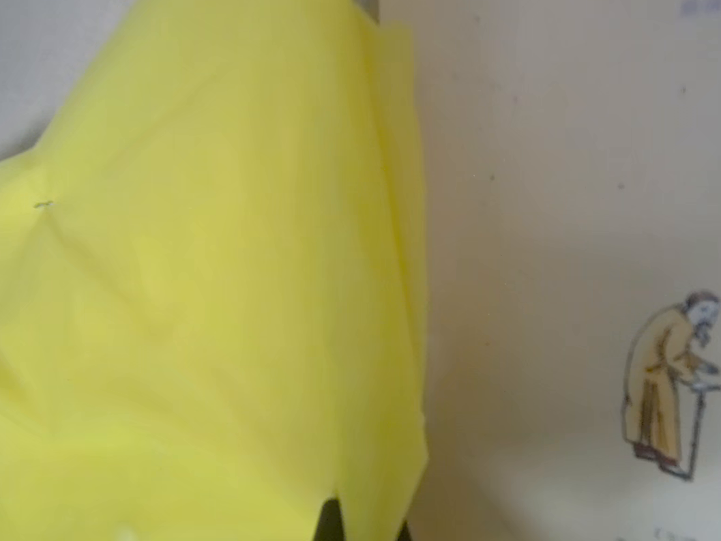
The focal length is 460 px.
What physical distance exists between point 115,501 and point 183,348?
0.06 m

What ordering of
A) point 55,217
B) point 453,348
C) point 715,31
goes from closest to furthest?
point 715,31 < point 453,348 < point 55,217

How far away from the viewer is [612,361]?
9.7cm

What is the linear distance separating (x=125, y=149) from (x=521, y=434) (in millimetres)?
126

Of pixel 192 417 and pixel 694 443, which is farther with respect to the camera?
pixel 192 417

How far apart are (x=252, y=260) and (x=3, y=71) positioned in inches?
6.05

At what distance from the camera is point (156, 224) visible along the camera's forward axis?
0.12 metres

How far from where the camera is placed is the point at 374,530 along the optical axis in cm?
8.2

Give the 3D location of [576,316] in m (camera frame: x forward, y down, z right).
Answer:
(0.098, 0.009, 0.046)

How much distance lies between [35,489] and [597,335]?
0.19 meters

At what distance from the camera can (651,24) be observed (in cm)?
8.5

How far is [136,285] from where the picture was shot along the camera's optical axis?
4.95 inches

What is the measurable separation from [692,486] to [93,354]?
0.503 ft

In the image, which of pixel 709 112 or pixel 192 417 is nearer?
pixel 709 112

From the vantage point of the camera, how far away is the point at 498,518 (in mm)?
115

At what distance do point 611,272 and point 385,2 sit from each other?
0.243 ft

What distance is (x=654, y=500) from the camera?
0.10m

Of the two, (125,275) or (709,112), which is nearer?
(709,112)

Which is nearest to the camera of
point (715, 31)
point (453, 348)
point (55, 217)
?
point (715, 31)

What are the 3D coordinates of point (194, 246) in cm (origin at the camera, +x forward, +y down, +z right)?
(11.6, -0.6, -4.2)

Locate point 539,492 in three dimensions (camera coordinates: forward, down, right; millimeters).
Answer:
(108, 49, 42)

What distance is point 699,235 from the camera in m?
0.09

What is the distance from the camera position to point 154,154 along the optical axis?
121mm
